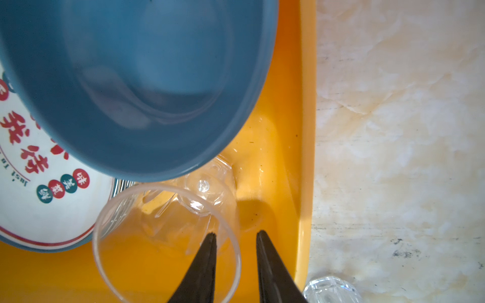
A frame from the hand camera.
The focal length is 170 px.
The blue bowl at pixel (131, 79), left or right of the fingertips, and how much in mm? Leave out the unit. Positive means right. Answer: -59
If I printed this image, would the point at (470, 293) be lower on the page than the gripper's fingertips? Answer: yes
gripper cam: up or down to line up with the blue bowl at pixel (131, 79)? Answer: up
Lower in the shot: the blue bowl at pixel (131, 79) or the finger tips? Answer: the finger tips
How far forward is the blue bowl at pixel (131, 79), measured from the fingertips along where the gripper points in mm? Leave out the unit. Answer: 44
